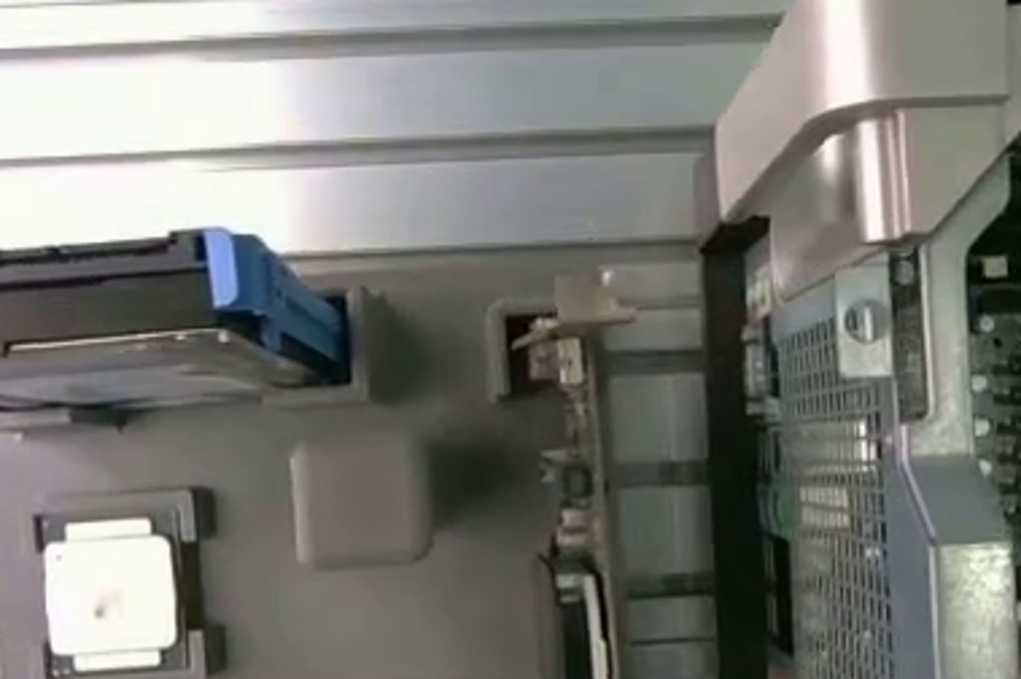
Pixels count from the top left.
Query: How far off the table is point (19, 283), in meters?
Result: It's 0.150 metres up.
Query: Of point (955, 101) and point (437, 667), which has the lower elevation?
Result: Point (437, 667) is lower.
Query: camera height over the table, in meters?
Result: It's 0.370 metres up.
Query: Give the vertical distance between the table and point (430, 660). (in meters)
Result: It's 0.000 metres up.
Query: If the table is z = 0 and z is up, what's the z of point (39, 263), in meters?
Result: It's 0.150 metres up.
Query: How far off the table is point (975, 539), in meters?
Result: Its height is 0.158 metres.
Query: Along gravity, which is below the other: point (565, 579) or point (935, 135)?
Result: Point (565, 579) is lower.
